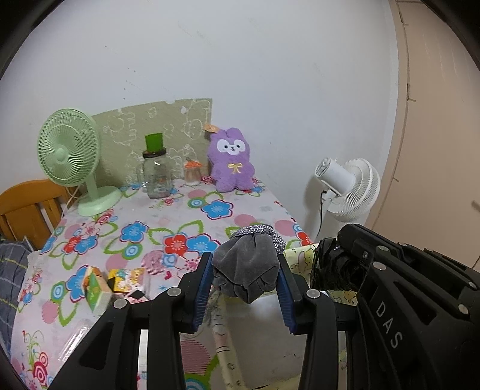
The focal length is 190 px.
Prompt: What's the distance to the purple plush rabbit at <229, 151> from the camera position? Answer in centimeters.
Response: around 53.5 cm

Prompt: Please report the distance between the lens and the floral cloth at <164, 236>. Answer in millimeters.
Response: around 369 mm

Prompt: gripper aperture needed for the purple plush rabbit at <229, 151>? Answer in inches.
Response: around 4.7 in

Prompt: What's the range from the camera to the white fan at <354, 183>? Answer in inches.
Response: around 24.7 in

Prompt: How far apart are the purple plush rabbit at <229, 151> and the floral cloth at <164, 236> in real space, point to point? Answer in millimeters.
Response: around 313 mm

